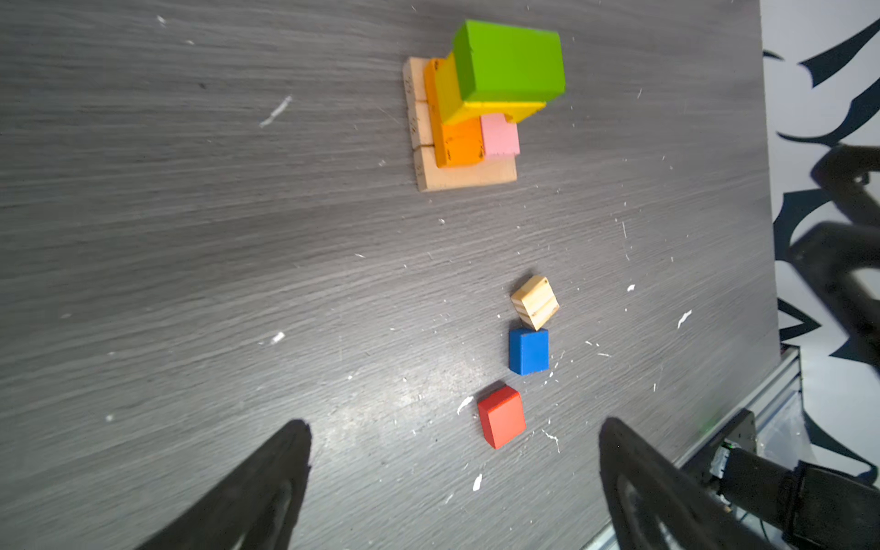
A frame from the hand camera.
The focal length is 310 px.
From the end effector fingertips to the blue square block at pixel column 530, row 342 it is 16 cm.
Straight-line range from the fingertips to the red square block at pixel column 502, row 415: 15 cm.
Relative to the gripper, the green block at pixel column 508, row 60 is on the right.
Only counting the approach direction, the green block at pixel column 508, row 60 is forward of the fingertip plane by 12 cm.
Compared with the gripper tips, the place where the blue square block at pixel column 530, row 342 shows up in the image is higher.
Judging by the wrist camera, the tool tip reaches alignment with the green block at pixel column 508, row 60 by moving up.
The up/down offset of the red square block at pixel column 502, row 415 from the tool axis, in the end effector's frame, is 11 cm down.
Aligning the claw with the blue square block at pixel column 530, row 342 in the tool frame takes 6 cm right and 7 cm down.
